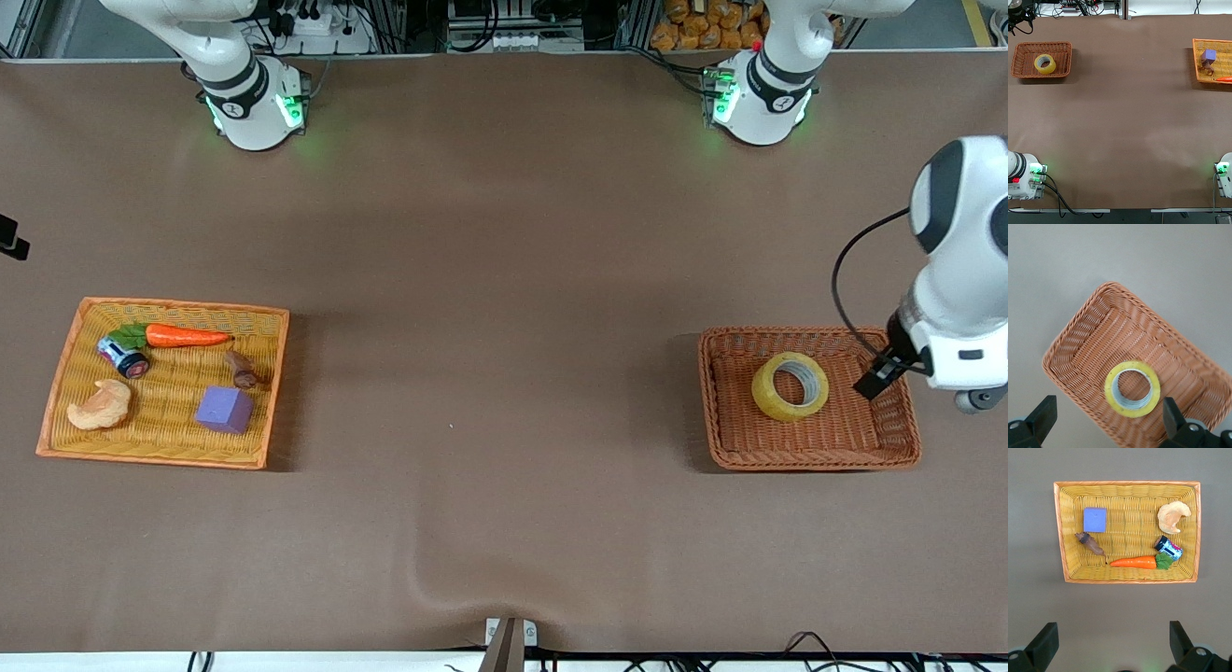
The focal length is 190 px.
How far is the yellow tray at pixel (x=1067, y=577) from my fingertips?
41.7 centimeters
